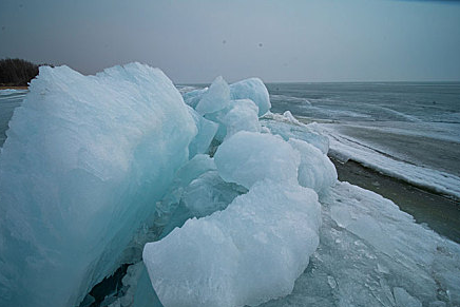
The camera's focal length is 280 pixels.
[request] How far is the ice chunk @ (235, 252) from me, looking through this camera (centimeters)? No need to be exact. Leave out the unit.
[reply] 105
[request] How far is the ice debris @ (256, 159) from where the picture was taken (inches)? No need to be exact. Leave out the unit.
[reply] 63
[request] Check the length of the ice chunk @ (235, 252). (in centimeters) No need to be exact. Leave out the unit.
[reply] 67
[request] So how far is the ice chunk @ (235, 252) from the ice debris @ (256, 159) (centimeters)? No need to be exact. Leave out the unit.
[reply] 70
